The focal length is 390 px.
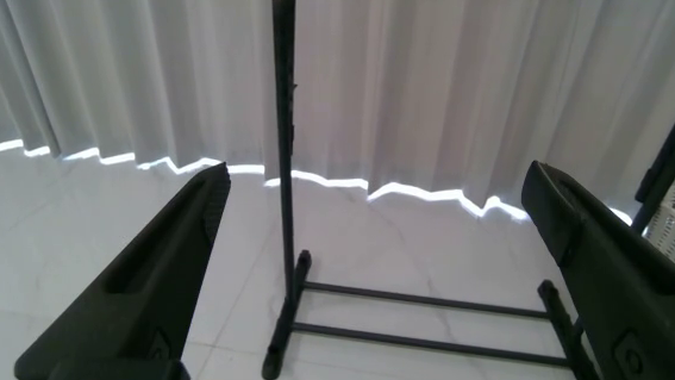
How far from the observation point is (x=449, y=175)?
148.8cm

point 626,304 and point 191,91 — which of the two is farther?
point 191,91

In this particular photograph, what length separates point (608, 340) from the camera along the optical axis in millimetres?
140

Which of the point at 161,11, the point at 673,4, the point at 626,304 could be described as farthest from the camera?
the point at 161,11

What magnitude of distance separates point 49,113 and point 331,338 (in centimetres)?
143.2

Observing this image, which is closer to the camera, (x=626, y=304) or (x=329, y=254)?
(x=626, y=304)

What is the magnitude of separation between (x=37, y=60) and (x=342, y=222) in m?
1.275

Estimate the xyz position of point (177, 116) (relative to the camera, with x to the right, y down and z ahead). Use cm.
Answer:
(-61.7, -28.7, 149.7)

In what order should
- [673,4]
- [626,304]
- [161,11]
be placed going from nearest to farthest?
[626,304]
[673,4]
[161,11]

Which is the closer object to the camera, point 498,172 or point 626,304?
point 626,304

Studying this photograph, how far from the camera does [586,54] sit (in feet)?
3.860

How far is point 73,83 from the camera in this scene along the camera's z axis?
1.484m

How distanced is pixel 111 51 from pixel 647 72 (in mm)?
1815

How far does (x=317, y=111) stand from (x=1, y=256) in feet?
3.514

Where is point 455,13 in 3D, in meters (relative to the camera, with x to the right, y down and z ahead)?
(0.374, -0.556, 1.186)

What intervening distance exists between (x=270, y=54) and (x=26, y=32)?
2.902 ft

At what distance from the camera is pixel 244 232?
49.83 inches

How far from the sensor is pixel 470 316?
101.5 cm

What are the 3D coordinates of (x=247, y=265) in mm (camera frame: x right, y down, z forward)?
(-264, 222, 1141)

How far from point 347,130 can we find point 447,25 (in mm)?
499

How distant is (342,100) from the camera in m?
1.394

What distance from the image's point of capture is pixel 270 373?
2.737 feet

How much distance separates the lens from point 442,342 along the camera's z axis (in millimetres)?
932
